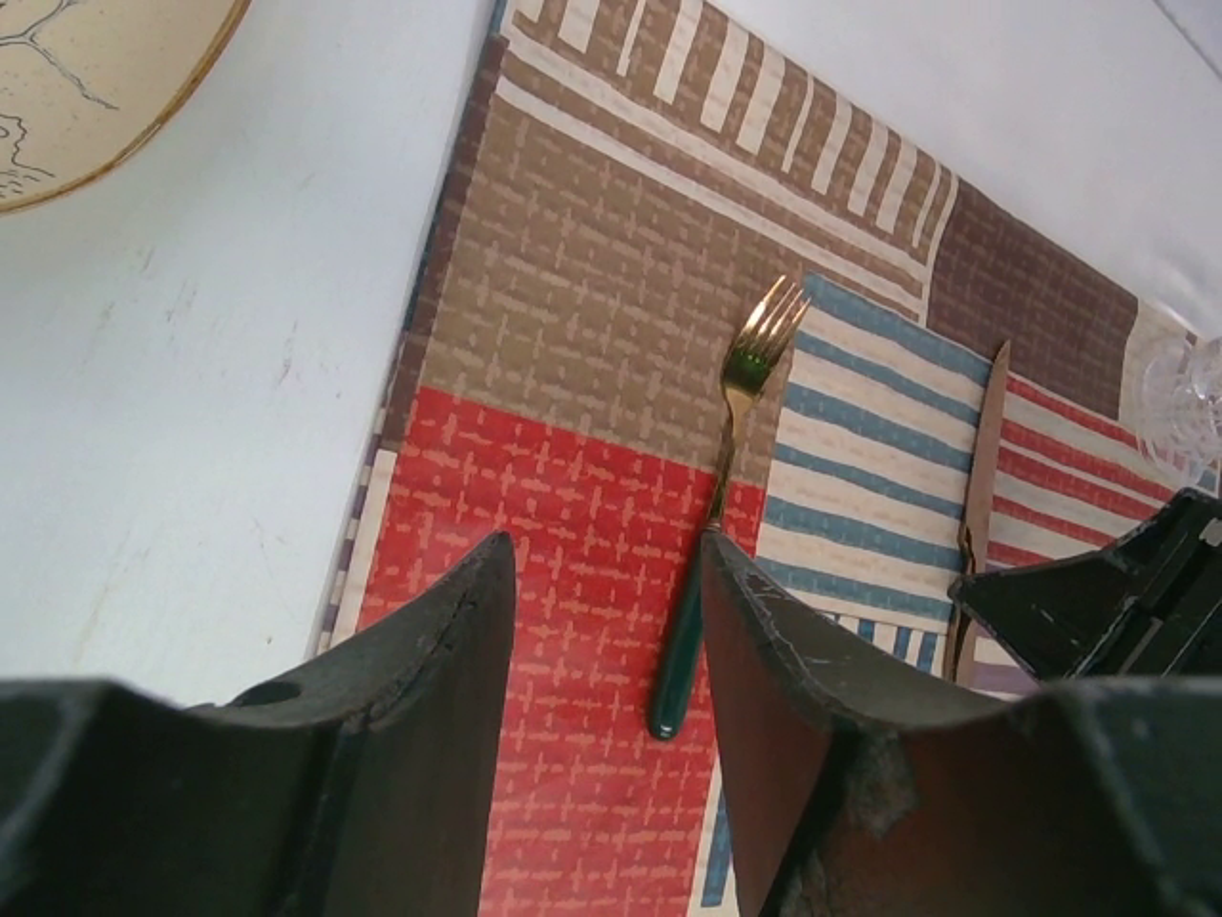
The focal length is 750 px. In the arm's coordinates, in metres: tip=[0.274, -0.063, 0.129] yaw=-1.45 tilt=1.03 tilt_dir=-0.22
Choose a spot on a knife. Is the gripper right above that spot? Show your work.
Knife: pixel (978, 505)
Going straight down, the gripper lands at: (441, 534)
Gap right in the picture ≈ 0.286 m
Gap up in the picture ≈ 0.009 m
Picture right, in the arm's axes = (cos(yaw), sin(yaw)) = (cos(-1.45), sin(-1.45)) = (0.121, -0.993)
Picture up, in the arm's axes = (-sin(yaw), cos(yaw)) = (0.993, 0.121)
Move = gap right × picture right + gap up × picture up = 0.286 × (0.121, -0.993) + 0.009 × (0.993, 0.121) = (0.044, -0.283) m
Goal = tip + move = (0.274, -0.063) + (0.044, -0.283) = (0.318, -0.346) m
Length of the move = √(0.044² + (-0.283)²) = 0.286 m
Lined up (within 0.02 m)? 0.286 ≥ 0.02, so no
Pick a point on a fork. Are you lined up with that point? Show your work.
Fork: pixel (757, 348)
Going straight down, the gripper lands at: (441, 534)
Gap right in the picture ≈ 0.135 m
Gap up in the picture ≈ 0.076 m
Picture right, in the arm's axes = (cos(yaw), sin(yaw)) = (cos(-1.45), sin(-1.45)) = (0.121, -0.993)
Picture up, in the arm's axes = (-sin(yaw), cos(yaw)) = (0.993, 0.121)
Move = gap right × picture right + gap up × picture up = 0.135 × (0.121, -0.993) + 0.076 × (0.993, 0.121) = (0.092, -0.125) m
Goal = tip + move = (0.274, -0.063) + (0.092, -0.125) = (0.366, -0.188) m
Length of the move = √(0.092² + (-0.125)²) = 0.155 m
Lined up (within 0.02 m)? 0.155 ≥ 0.02, so no
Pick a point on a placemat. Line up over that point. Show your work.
Placemat: pixel (652, 163)
Going straight down, the gripper lands at: (441, 534)
Gap right in the picture ≈ 0.083 m
Gap up in the picture ≈ 0.147 m
Picture right, in the arm's axes = (cos(yaw), sin(yaw)) = (cos(-1.45), sin(-1.45)) = (0.121, -0.993)
Picture up, in the arm's axes = (-sin(yaw), cos(yaw)) = (0.993, 0.121)
Move = gap right × picture right + gap up × picture up = 0.083 × (0.121, -0.993) + 0.147 × (0.993, 0.121) = (0.156, -0.065) m
Goal = tip + move = (0.274, -0.063) + (0.156, -0.065) = (0.430, -0.128) m
Length of the move = √(0.156² + (-0.065)²) = 0.169 m
Lined up before moving (within 0.02 m)? 0.169 ≥ 0.02, so no
